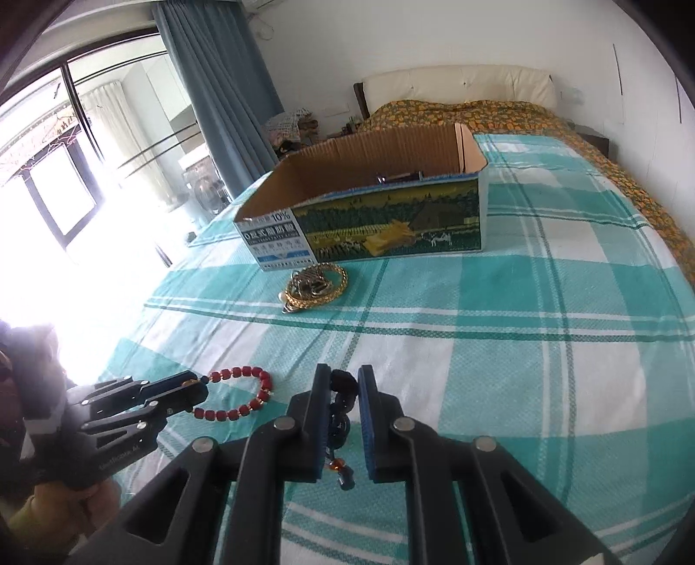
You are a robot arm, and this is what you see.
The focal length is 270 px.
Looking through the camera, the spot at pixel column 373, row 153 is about thirty-seven centimetres away.
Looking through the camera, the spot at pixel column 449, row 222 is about twenty-three centimetres away.
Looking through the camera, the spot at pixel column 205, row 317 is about thirty-two centimetres away.
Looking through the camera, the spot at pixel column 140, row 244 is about two hundred twenty-two centimetres away.
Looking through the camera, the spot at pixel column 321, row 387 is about ten centimetres away.
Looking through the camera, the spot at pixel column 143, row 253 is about two hundred ten centimetres away.
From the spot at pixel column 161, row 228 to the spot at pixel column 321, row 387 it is three hundred twenty-four centimetres.
